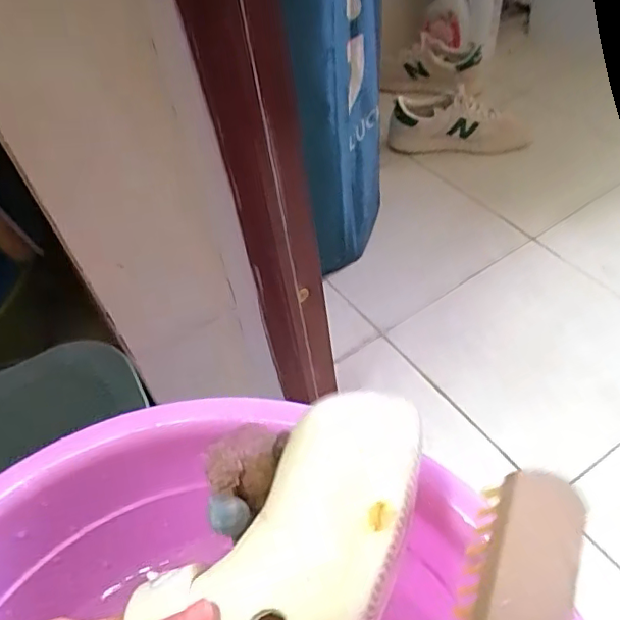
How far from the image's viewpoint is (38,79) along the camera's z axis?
459 mm

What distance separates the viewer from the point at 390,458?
0.239 m

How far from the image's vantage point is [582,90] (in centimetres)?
135.7

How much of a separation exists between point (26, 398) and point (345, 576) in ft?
1.729

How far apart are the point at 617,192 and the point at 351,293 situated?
51.0 centimetres

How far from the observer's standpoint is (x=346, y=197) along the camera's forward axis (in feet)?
2.682

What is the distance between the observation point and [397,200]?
1012 millimetres

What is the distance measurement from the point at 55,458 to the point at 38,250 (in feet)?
1.083

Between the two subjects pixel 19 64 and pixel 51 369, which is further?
pixel 51 369

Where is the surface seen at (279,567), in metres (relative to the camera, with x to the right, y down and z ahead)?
(-0.012, 0.102, 0.230)

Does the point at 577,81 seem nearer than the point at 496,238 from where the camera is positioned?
No

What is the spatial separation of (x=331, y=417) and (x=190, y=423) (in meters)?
0.141

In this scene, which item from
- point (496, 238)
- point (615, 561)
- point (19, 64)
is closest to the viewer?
point (19, 64)

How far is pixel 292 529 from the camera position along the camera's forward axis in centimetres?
23.8

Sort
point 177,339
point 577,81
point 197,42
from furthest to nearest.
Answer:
1. point 577,81
2. point 177,339
3. point 197,42

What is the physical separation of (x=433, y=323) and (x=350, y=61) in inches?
14.47

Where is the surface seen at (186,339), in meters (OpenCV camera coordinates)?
(-0.112, 0.026, 0.520)

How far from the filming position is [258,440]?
0.271 metres

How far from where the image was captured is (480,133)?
1051 millimetres

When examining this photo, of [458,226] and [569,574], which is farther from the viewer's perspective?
[458,226]

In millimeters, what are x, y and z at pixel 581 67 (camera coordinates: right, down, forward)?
(651, -580, 1382)

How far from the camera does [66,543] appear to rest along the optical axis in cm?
38.8

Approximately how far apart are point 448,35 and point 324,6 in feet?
2.663
